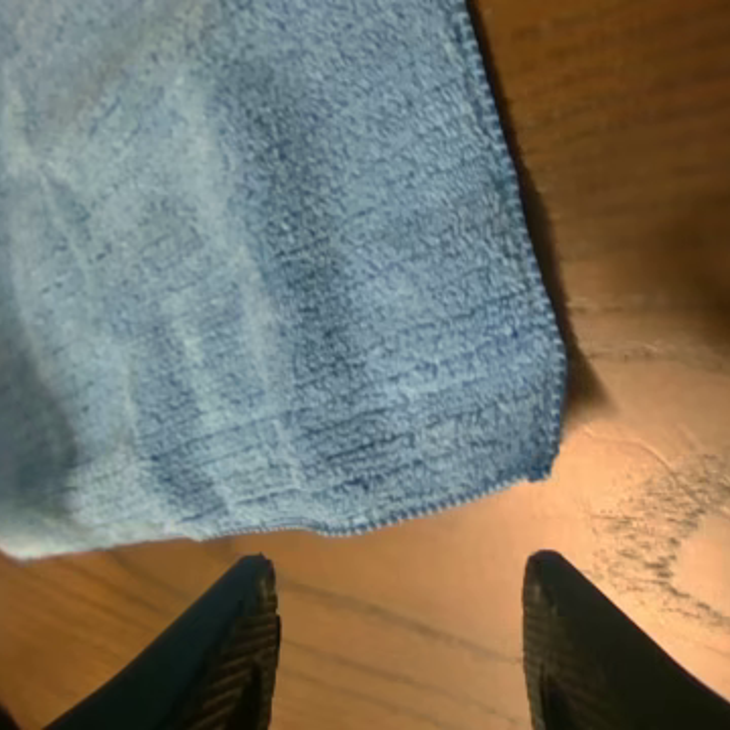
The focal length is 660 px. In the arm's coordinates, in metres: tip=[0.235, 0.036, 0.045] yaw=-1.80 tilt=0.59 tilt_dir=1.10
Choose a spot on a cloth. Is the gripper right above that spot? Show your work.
Cloth: at (191, 181)
Spot straight below the gripper: (538, 460)
Gap right in the image ~ -0.105 m
Gap up in the image ~ 0.056 m
Image right, in the arm's axes = (cos(yaw), sin(yaw)) = (cos(-1.80), sin(-1.80)) = (-0.227, -0.974)
Image up, in the arm's axes = (-sin(yaw), cos(yaw)) = (0.974, -0.227)
Move = gap right * image right + gap up * image up = -0.105 * (-0.227, -0.974) + 0.056 * (0.974, -0.227) = (0.078, 0.090) m
Target = tip + move = (0.235, 0.036) + (0.078, 0.090) = (0.313, 0.126) m
Length of the move = sqrt(0.078**2 + 0.090**2) = 0.119 m
Lined up (within 0.02 m)? 0.119 >= 0.02, so no
